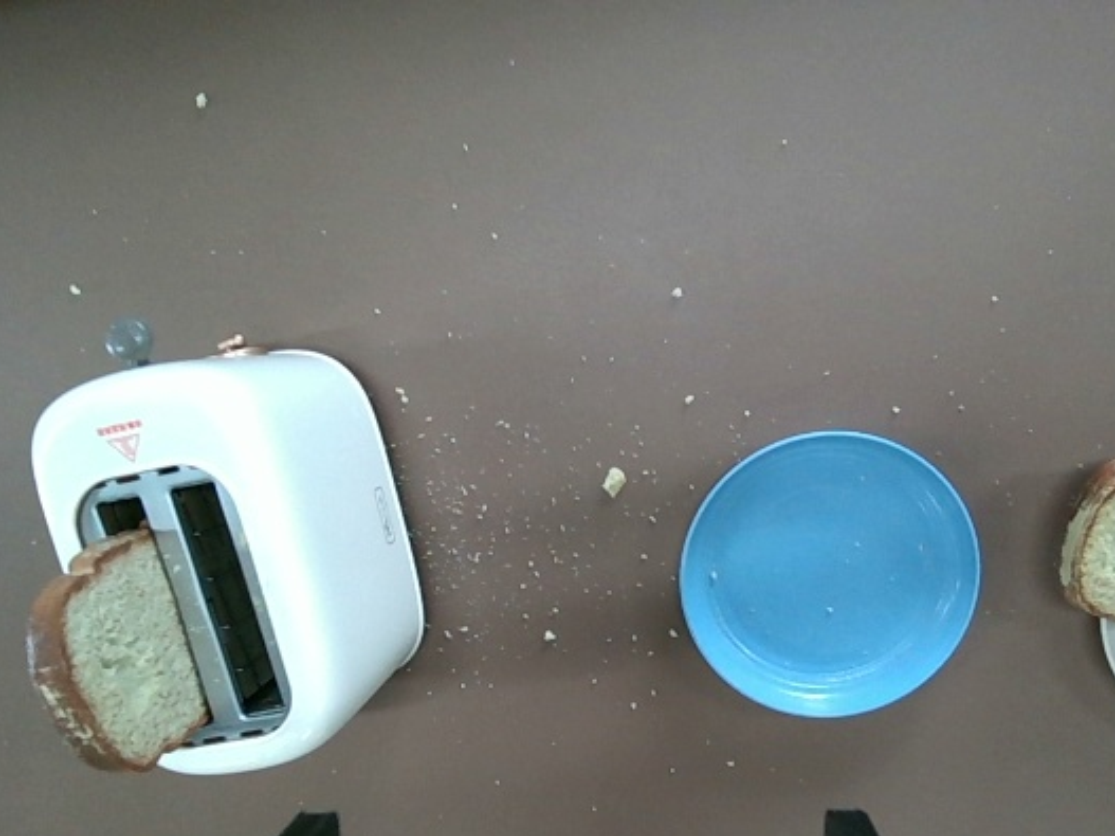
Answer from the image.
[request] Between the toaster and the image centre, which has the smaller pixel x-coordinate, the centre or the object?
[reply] the object
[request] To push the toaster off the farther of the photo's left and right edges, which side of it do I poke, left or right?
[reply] left
